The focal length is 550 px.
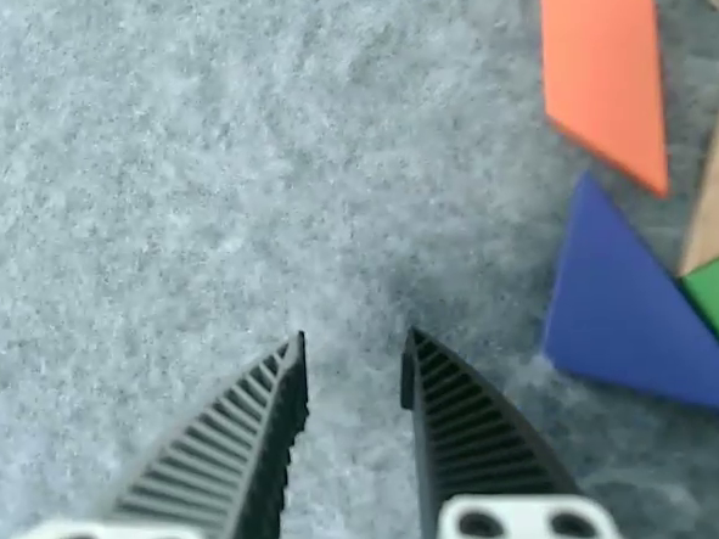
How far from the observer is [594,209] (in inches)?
5.03

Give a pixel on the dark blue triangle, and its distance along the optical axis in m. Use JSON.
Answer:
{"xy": [630, 314], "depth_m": 0.122}

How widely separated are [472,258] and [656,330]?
0.045 meters

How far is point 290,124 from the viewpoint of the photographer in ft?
0.551

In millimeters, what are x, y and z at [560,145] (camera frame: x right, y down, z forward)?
(50, -31, 139)

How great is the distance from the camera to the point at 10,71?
0.217 m

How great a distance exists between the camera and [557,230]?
0.136 m

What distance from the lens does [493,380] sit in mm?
137

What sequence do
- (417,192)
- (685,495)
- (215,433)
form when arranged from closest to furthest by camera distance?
(215,433) < (685,495) < (417,192)

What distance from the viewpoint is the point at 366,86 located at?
160 millimetres

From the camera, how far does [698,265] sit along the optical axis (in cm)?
12.2

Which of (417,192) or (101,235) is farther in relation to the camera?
(101,235)

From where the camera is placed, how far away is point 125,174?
0.618ft

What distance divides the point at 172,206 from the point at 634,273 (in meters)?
0.136

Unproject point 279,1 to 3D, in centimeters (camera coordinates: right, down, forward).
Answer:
(-2.5, -8.4, 17.6)

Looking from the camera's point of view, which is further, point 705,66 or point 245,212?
point 245,212

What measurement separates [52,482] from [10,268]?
0.259ft

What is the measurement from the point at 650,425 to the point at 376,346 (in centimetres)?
6.7
